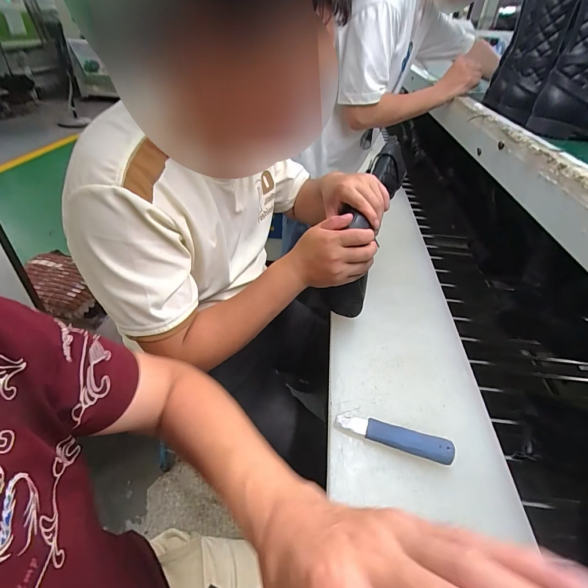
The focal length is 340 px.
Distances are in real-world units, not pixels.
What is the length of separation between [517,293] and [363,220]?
1.841 feet

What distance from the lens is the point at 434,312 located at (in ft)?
2.462

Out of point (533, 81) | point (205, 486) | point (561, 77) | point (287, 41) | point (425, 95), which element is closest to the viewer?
point (287, 41)

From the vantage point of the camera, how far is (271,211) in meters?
0.755

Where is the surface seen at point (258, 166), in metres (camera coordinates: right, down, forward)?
(-0.049, -0.177, 0.475)

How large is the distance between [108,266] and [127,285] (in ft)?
0.108

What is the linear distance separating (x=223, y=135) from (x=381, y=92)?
0.581 m

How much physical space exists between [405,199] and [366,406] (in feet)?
2.501

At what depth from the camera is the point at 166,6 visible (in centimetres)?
24.8

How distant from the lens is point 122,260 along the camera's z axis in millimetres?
443

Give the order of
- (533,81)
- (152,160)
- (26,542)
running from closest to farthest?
(26,542) < (152,160) < (533,81)

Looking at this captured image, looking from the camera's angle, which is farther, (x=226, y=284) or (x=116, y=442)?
(x=116, y=442)

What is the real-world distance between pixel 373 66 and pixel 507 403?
80.3cm

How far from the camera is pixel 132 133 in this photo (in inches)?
17.69

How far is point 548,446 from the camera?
0.534 metres

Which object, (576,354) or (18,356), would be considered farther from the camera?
(576,354)

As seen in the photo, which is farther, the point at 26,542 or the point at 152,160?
the point at 152,160

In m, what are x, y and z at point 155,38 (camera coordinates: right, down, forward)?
(-0.125, -0.230, 0.308)

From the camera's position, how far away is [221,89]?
0.381m

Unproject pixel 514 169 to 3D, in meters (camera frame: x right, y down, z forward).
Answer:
(0.388, -0.220, 0.602)

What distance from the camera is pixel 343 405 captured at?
1.706 feet

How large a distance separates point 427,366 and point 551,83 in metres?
0.564

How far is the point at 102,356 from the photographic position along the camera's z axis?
1.012 feet
